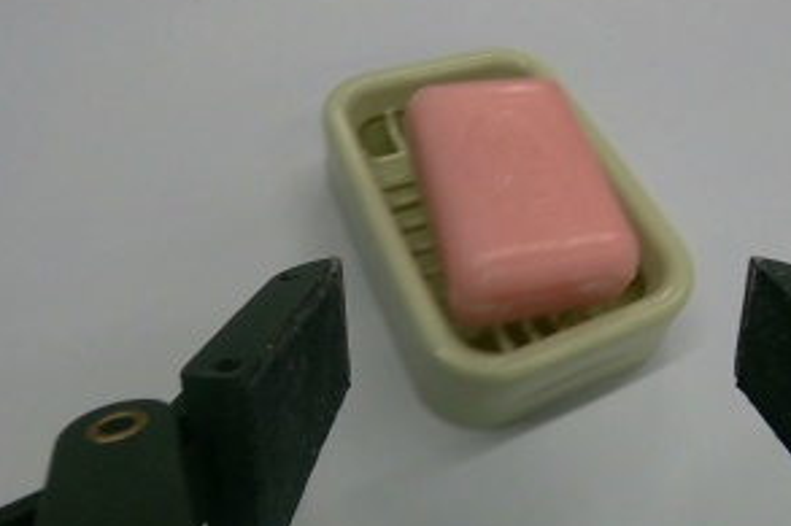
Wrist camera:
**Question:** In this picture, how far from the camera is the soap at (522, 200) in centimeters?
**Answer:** 16.3 cm

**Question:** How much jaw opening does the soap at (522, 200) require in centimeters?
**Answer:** 5.2 cm

